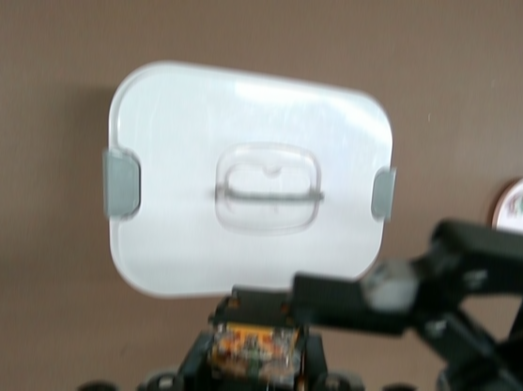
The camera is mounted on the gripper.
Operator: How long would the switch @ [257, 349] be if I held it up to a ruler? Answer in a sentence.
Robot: It comes to about 1.3in.
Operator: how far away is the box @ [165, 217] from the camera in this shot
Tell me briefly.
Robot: Close to 14.4in.
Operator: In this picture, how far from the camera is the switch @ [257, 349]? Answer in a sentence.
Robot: It's about 5.0in away.
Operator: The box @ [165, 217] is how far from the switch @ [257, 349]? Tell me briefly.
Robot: Close to 10.6in.
